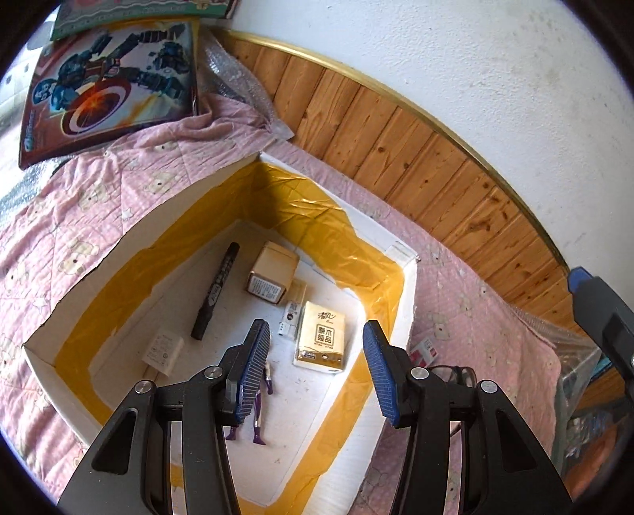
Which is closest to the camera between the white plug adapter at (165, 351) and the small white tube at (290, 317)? The white plug adapter
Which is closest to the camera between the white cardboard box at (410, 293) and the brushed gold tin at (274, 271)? The white cardboard box
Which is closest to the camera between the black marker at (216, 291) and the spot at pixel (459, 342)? The black marker at (216, 291)
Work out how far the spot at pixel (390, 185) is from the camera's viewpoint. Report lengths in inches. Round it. 21 in
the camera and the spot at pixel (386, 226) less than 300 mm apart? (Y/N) N
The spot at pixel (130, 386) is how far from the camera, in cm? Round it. 17 cm
